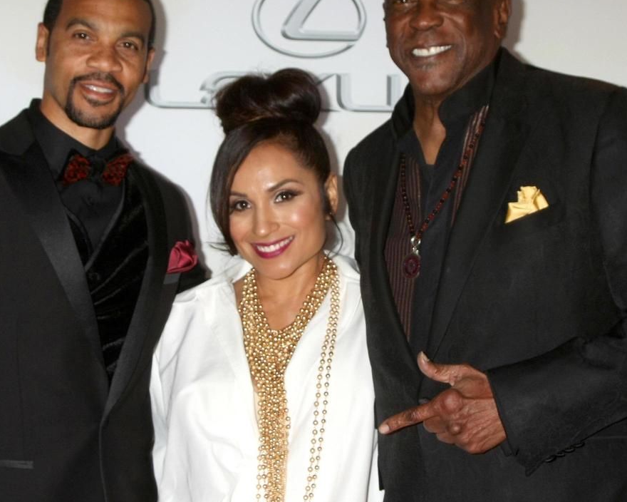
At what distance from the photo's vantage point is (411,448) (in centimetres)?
217

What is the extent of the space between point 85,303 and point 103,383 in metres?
0.21

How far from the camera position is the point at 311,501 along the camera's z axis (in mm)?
2277

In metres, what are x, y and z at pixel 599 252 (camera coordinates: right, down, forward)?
(0.58, 0.00, 1.96)

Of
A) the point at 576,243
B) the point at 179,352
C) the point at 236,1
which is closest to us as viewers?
the point at 576,243

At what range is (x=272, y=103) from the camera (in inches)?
102

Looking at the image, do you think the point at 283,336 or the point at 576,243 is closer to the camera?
the point at 576,243

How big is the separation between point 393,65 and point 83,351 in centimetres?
181

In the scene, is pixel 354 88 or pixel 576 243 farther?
pixel 354 88

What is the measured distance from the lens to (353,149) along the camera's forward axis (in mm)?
2674

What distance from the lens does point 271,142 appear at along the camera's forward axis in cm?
252

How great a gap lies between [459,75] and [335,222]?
622 millimetres

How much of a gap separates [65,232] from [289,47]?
1523 mm

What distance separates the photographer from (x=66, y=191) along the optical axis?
2468 mm

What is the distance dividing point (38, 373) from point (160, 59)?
1563 mm

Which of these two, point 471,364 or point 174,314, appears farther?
point 174,314

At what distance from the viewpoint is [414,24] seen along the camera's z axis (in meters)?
2.26

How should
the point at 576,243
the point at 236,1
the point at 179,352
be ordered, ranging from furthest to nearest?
1. the point at 236,1
2. the point at 179,352
3. the point at 576,243

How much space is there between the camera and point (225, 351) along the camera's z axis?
2448mm

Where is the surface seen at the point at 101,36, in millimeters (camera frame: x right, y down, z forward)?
(-564, -571, 2539)

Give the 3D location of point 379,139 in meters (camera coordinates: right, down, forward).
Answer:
(0.18, -0.30, 2.56)

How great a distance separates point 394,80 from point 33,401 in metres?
1.94

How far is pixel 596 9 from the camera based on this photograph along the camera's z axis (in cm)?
375
